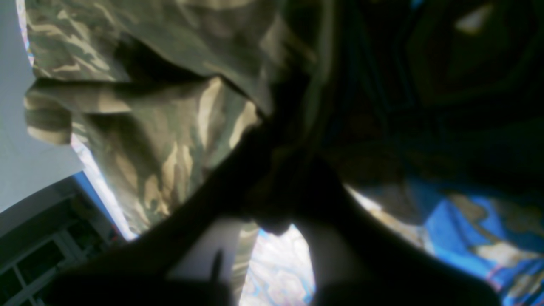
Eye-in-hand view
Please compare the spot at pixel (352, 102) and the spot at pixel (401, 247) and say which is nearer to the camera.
The spot at pixel (401, 247)
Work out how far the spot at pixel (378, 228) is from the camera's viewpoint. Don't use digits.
Two inches
